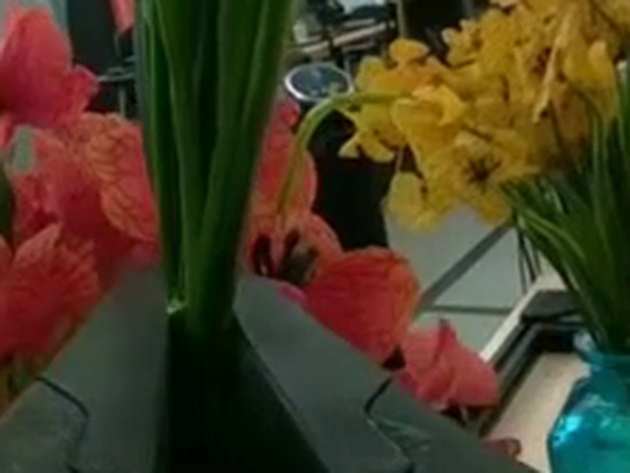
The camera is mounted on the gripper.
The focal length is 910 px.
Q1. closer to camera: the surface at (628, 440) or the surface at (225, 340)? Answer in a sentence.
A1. The surface at (225, 340) is nearer the lens.

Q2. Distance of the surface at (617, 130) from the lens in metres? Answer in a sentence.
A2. It's 0.377 m away.

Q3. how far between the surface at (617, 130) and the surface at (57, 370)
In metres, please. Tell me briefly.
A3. Best guess: 0.334 m.

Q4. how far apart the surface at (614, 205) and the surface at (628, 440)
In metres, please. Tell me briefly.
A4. 0.113 m

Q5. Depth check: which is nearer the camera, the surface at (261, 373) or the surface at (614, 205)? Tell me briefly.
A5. The surface at (261, 373), I think.

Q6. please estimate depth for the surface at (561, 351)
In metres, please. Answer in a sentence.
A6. That's 0.749 m.

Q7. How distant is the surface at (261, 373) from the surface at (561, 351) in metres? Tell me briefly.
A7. Around 0.697 m, point to point.

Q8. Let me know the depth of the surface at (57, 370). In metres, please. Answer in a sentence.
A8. The camera is 0.076 m from the surface at (57, 370).

